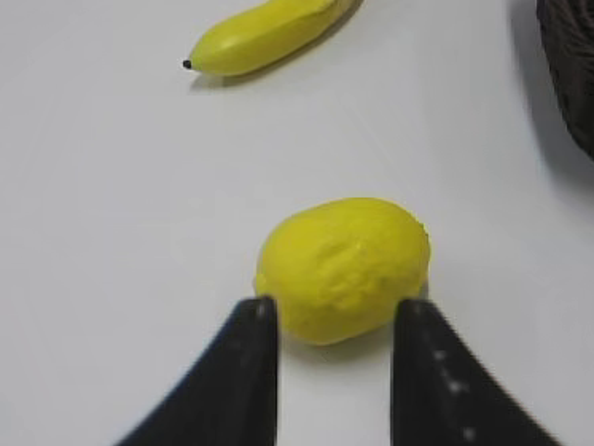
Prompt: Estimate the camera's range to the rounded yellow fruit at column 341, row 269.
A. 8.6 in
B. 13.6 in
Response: B.

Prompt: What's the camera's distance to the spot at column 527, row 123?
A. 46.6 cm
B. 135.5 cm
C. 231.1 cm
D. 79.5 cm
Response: A.

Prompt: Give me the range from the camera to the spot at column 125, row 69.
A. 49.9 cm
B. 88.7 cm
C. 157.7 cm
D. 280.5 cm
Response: A.

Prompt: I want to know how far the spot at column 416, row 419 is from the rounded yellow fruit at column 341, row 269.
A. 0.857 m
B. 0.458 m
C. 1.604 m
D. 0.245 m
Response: D.

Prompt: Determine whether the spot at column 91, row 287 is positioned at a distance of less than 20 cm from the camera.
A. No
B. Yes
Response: A.

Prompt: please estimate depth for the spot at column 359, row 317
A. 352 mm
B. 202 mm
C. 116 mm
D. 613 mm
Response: A.

